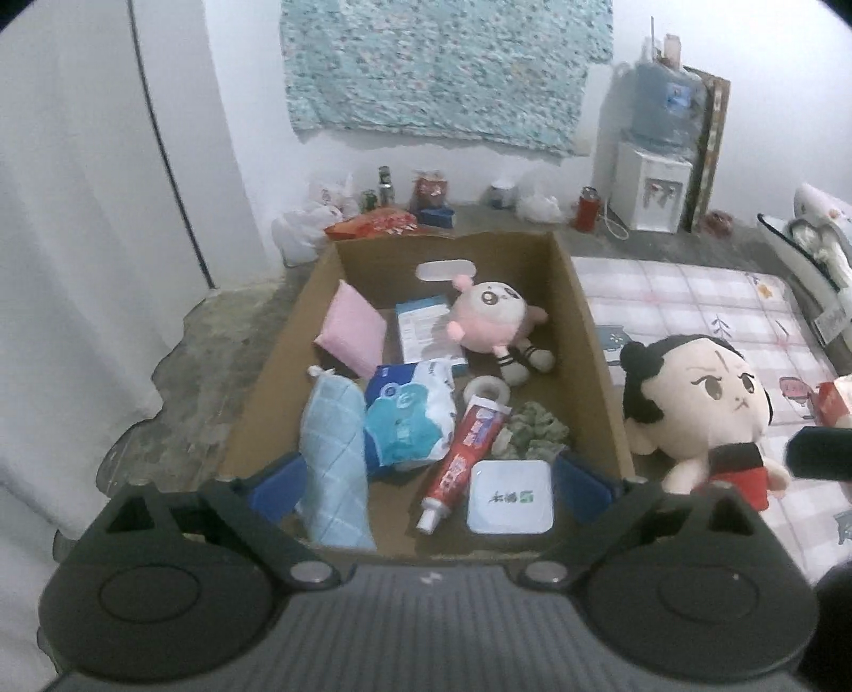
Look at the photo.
1. Which way would a fan aimed from the light blue quilted cloth roll at the pink round-headed plush animal push the air, right or left as seen by the camera?
Right.
2. If a wiper moved leftward across the whole photo, which would it pass later, the light blue quilted cloth roll or the green scrunchie?
The light blue quilted cloth roll.
3. Pushing the open brown cardboard box at (586, 320) leftward: does that bring it nearer the image centre?
Yes.
4. Sorting by position in the frame with the highest in the image listed first, which of the pink round-headed plush animal or the light blue quilted cloth roll comes first?
The pink round-headed plush animal.
